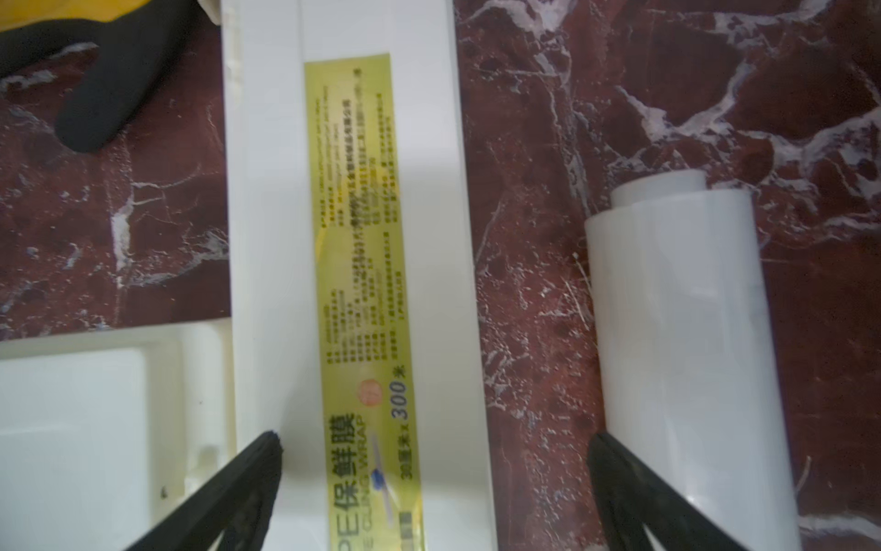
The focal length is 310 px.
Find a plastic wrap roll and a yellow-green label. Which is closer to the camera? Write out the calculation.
Plastic wrap roll: pixel (680, 305), depth: about 14.2 cm
Yellow-green label: pixel (374, 494), depth: about 9.5 cm
Depths: 9.5 < 14.2
Answer: yellow-green label
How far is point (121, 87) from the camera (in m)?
0.177
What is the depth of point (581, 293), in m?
0.191
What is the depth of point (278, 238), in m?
0.101
